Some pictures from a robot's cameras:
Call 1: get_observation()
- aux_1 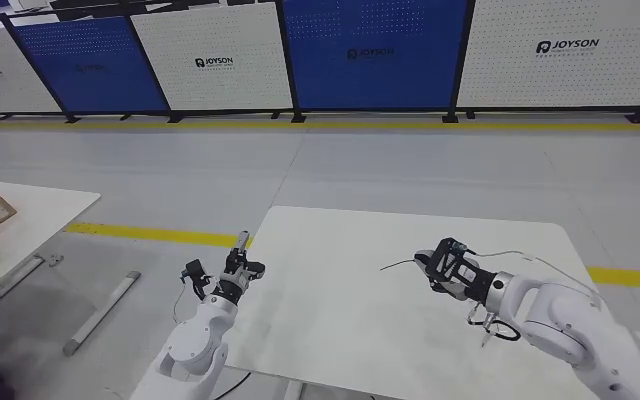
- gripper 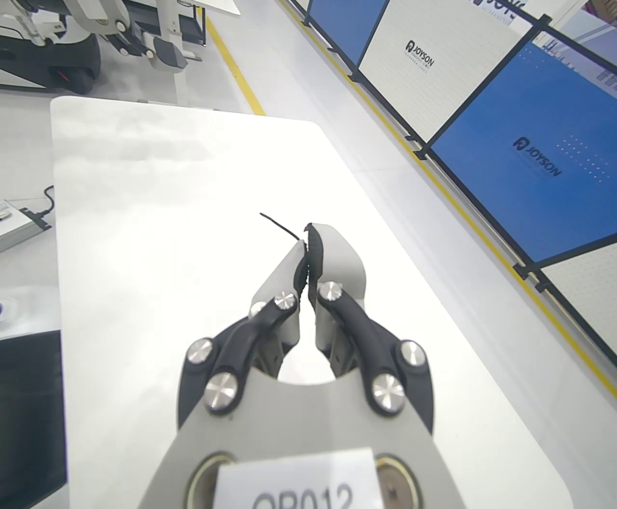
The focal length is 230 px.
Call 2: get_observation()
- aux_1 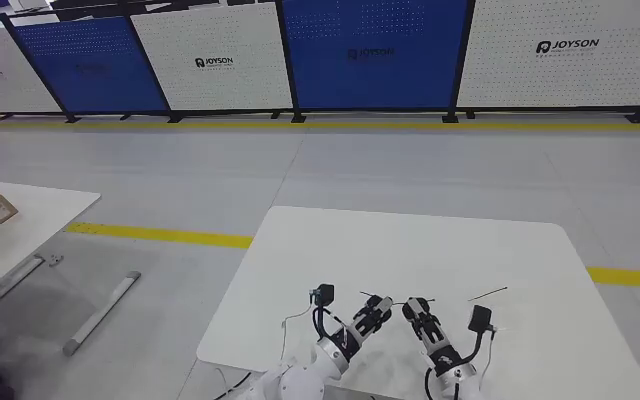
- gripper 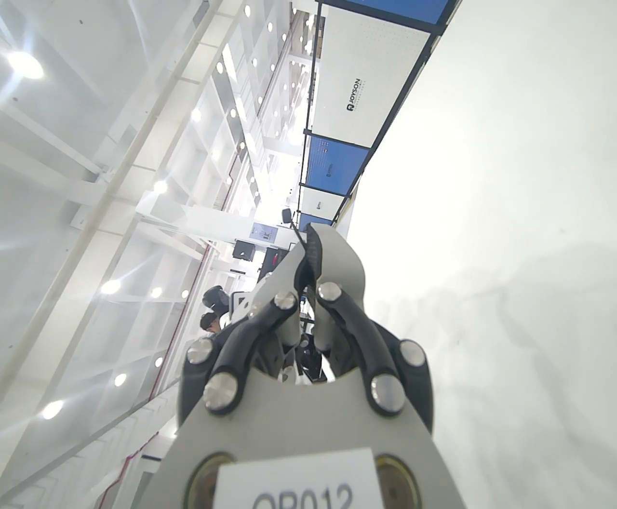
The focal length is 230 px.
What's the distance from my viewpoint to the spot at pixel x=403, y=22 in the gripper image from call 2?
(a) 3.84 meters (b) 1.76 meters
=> b
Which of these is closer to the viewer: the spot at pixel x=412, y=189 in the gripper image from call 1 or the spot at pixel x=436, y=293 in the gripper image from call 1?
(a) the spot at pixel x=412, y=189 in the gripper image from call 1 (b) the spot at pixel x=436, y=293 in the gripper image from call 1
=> b
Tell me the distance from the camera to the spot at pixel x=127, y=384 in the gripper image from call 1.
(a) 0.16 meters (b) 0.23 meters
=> b
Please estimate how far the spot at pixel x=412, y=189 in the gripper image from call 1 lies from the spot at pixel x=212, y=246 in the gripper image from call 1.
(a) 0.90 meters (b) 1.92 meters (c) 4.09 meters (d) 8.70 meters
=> b
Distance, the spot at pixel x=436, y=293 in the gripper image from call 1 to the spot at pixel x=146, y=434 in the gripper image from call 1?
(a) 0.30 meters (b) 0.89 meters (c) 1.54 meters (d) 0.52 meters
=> c
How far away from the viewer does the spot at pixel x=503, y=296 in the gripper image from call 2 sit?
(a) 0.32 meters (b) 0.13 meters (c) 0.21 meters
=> b
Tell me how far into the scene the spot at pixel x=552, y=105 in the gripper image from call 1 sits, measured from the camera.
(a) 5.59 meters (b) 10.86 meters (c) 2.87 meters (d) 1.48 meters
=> d
